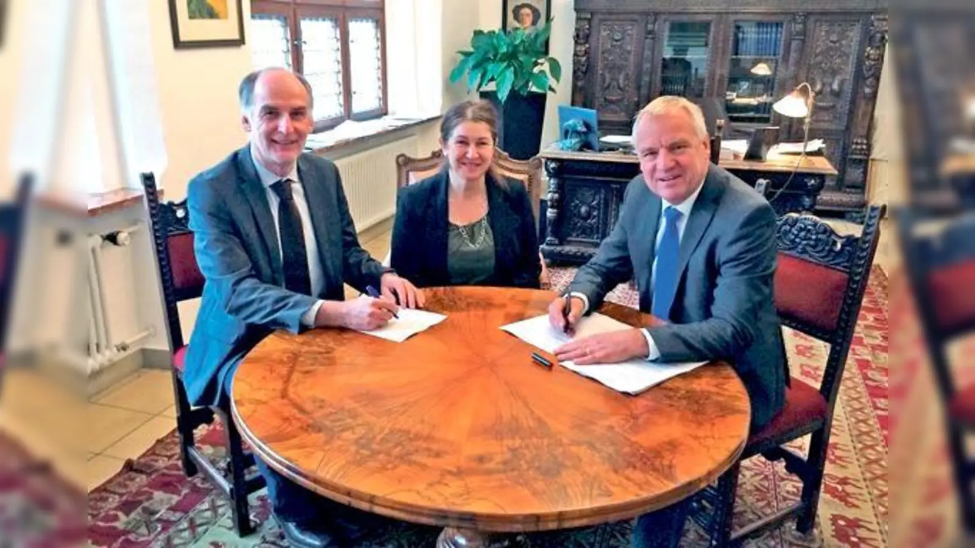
### Length of the document on table seen at <601, 372>?
1.4 feet

### Find the true width of the man in gray suit seen at <277, 263>.
1.7 feet

### What's the biggest dimension of the round wooden table seen at <482, 424>?
3.2 feet

### Depth comparison between the round wooden table seen at <482, 424> and the navy blue tie seen at <667, 265>: which is farther?
the navy blue tie

